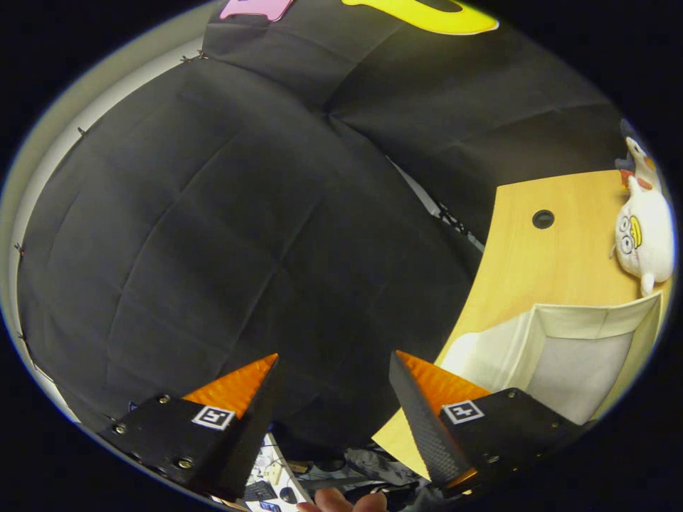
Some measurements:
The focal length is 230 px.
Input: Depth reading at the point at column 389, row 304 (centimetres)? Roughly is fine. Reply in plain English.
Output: Somewhere near 82 centimeters.
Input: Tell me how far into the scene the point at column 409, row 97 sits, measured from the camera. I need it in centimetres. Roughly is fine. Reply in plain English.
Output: About 49 centimeters.
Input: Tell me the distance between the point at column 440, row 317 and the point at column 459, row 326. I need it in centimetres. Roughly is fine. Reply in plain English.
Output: About 43 centimeters, straight-line.
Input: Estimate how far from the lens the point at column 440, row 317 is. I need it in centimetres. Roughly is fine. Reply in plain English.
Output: The depth is 90 centimeters.
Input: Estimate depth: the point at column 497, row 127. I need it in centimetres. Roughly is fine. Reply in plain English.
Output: I'd estimate 41 centimeters.
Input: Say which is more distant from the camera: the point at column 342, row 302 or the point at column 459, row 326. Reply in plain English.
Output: Probably the point at column 342, row 302.
